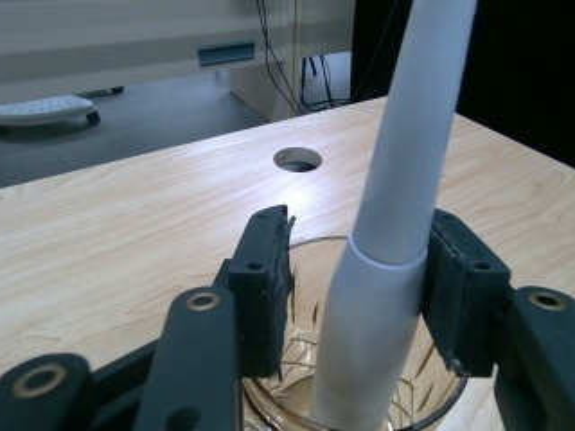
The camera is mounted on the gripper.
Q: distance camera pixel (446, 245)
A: 8.4 cm
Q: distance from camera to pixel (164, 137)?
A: 159.8 cm
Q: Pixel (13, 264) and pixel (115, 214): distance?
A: 7.6 cm
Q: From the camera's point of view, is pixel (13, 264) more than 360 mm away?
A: No
